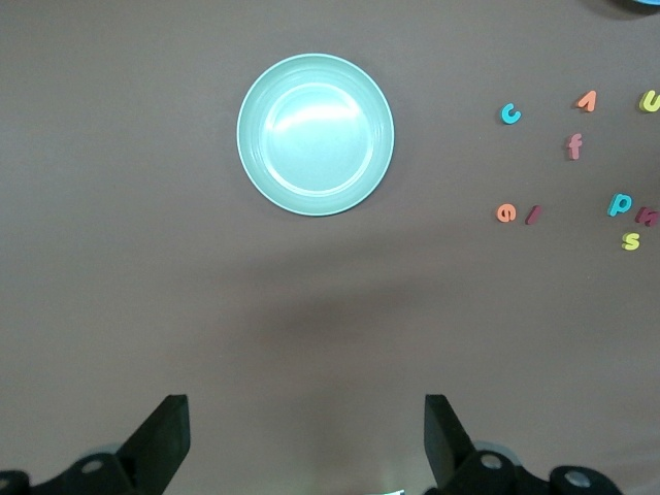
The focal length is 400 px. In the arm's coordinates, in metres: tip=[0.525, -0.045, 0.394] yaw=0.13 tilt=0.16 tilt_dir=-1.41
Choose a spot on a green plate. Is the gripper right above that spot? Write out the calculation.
Green plate: pixel (315, 131)
Going straight down, the gripper lands at: (323, 225)
Error right in the image ≈ -0.009 m
Error up in the image ≈ 0.124 m
Image right, in the arm's axes = (cos(yaw), sin(yaw)) = (cos(0.13), sin(0.13)) = (0.992, 0.130)
Image up, in the arm's axes = (-sin(yaw), cos(yaw)) = (-0.130, 0.992)
Move = error right × image right + error up × image up = -0.009 × (0.992, 0.130) + 0.124 × (-0.130, 0.992) = (-0.025, 0.122) m
Goal = tip + move = (0.525, -0.045) + (-0.025, 0.122) = (0.500, 0.077) m
Distance to move = √((-0.025)² + 0.122²) = 0.125 m
Lined up (within 0.02 m)? 0.125 ≥ 0.02, so no
